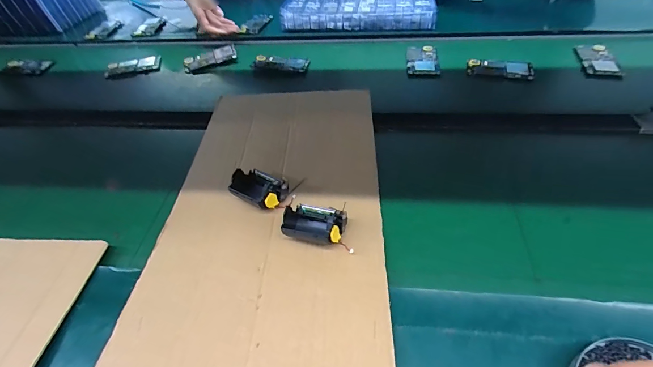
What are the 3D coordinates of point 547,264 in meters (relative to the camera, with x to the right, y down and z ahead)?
(0.261, 0.096, 0.405)

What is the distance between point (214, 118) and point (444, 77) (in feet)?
1.512

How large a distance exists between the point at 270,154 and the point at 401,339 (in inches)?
13.15

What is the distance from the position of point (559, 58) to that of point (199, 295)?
80.2 cm

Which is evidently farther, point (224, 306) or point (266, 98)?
point (266, 98)

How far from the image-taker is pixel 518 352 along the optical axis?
0.329 metres

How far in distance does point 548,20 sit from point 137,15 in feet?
4.052

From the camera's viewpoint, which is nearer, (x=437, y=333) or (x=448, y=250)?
(x=437, y=333)

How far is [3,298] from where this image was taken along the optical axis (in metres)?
0.411

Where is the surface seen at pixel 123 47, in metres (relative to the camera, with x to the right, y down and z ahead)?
(-0.503, -0.337, 0.854)

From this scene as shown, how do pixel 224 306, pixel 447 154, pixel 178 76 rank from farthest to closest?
pixel 178 76, pixel 447 154, pixel 224 306

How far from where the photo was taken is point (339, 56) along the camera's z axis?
30.69 inches

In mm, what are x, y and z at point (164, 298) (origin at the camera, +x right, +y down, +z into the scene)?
(-184, 131, 390)

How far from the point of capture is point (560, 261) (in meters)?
0.406

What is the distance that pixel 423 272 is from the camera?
0.405 meters

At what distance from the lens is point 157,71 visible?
0.788m

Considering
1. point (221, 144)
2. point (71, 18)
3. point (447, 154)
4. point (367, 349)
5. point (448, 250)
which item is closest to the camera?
point (367, 349)

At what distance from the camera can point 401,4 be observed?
0.863m

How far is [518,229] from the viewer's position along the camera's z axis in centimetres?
44.0

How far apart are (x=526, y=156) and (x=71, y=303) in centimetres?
64.7

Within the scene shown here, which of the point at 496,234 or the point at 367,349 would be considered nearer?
the point at 367,349

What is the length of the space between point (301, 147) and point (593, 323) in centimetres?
42.7

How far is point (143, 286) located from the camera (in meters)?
0.409
